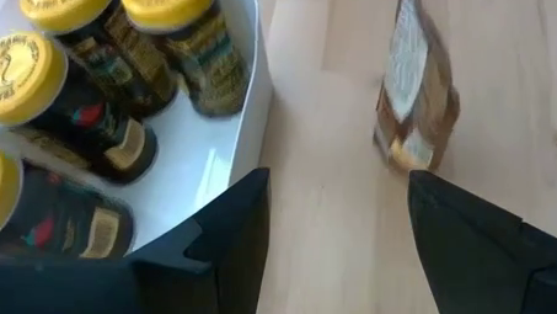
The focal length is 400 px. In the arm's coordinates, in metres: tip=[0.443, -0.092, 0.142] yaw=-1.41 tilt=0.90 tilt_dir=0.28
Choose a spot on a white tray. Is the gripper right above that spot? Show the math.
White tray: pixel (241, 127)
Spot straight below the gripper: (348, 276)
Gap right in the picture ≈ -0.052 m
Gap up in the picture ≈ 0.070 m
Picture right, in the arm's axes = (cos(yaw), sin(yaw)) = (cos(-1.41), sin(-1.41)) = (0.160, -0.987)
Picture up, in the arm's axes = (-sin(yaw), cos(yaw)) = (0.987, 0.160)
Move = gap right · picture right + gap up · picture up = -0.052 · (0.160, -0.987) + 0.070 · (0.987, 0.160) = (0.061, 0.063) m
New position = tip + move = (0.443, -0.092) + (0.061, 0.063) = (0.504, -0.029) m
Distance to move = √(0.061² + 0.063²) = 0.088 m
Lined up (within 0.02 m)? 0.088 ≥ 0.02, so no
